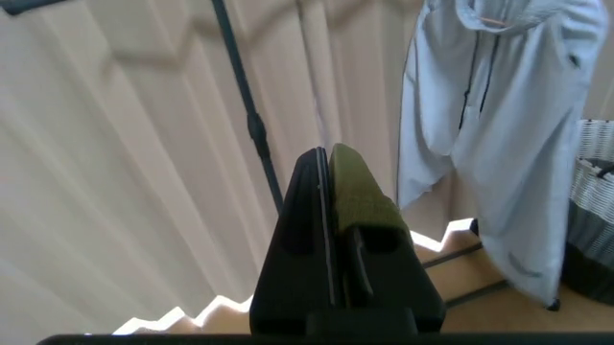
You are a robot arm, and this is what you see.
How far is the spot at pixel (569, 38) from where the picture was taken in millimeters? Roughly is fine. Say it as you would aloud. five hundred eighty-six millimetres
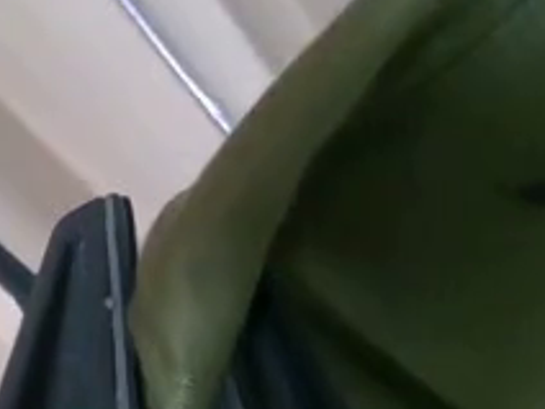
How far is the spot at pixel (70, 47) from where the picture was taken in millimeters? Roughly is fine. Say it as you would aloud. six hundred thirty-four millimetres
